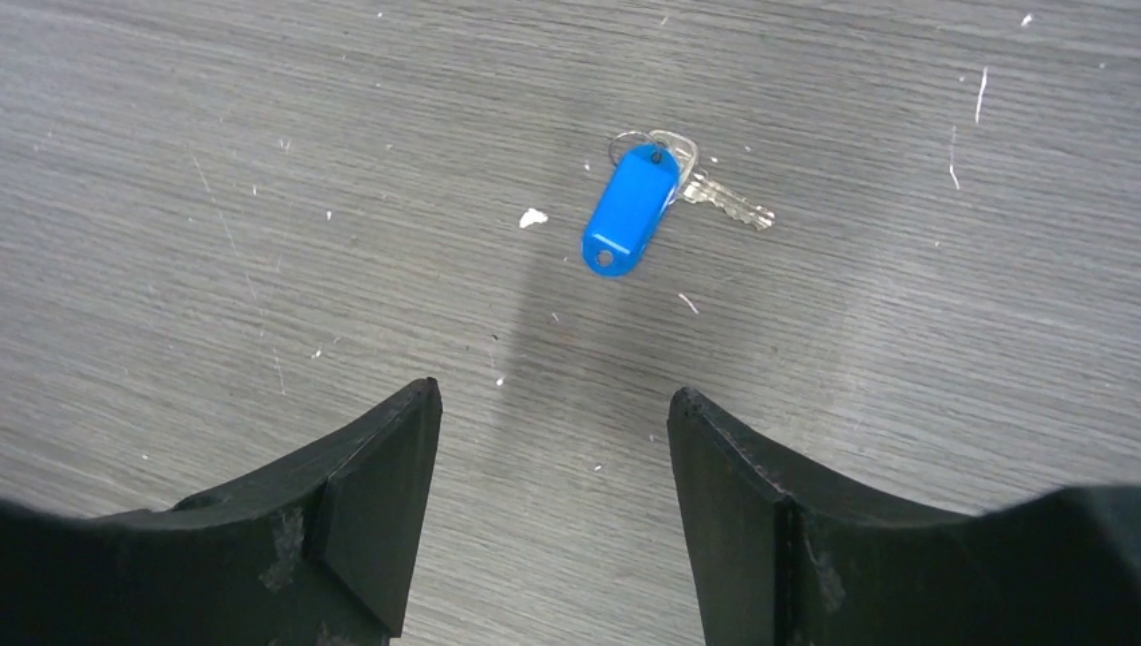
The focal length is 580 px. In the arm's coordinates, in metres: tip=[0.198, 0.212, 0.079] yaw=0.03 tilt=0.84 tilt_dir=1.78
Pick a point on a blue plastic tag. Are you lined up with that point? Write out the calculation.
Blue plastic tag: pixel (639, 191)
Spot straight below the gripper: (591, 369)
Error right in the picture ≈ 0.019 m
Error up in the picture ≈ 0.063 m
Picture right, in the arm's axes = (cos(yaw), sin(yaw)) = (cos(0.03), sin(0.03)) = (1.000, 0.030)
Picture up, in the arm's axes = (-sin(yaw), cos(yaw)) = (-0.030, 1.000)
Move = error right × picture right + error up × picture up = 0.019 × (1.000, 0.030) + 0.063 × (-0.030, 1.000) = (0.017, 0.064) m
New position = tip + move = (0.198, 0.212) + (0.017, 0.064) = (0.215, 0.276) m
Length of the move = √(0.017² + 0.064²) = 0.066 m
Lined up (within 0.02 m)? 0.066 ≥ 0.02, so no
